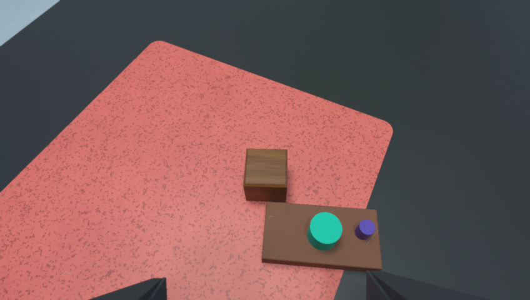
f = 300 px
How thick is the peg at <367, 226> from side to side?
1 centimeter.

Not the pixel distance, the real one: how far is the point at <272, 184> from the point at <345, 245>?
6 centimeters.

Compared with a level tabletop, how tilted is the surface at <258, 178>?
0 degrees.

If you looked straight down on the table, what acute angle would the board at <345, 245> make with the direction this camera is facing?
83 degrees.

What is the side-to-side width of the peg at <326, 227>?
2 centimeters.

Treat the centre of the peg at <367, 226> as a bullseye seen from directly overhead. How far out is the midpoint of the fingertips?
7 centimeters.

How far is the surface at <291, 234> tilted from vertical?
90 degrees.

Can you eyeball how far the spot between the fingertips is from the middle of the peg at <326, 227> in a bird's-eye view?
5 centimeters.

